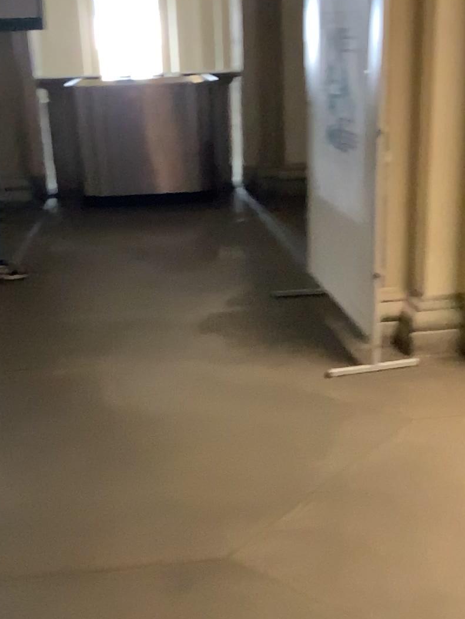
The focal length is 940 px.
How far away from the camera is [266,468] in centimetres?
327

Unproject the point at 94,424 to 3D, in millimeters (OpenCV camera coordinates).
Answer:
(-545, 455, 3685)

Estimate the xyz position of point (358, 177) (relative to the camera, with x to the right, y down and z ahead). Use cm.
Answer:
(60, -62, 446)

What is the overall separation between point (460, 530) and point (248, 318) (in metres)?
2.20

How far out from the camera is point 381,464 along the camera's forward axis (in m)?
3.28

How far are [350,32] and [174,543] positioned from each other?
2.62 meters

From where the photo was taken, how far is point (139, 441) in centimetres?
351

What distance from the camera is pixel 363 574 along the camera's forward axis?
103 inches

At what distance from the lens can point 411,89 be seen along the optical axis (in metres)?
4.17

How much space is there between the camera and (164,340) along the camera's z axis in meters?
4.59

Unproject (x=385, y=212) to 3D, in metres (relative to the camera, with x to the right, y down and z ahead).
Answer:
(0.70, -0.44, 4.33)

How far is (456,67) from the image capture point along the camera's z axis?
4030 millimetres

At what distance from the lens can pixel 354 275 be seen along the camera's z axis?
459 cm

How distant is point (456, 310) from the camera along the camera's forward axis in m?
4.28
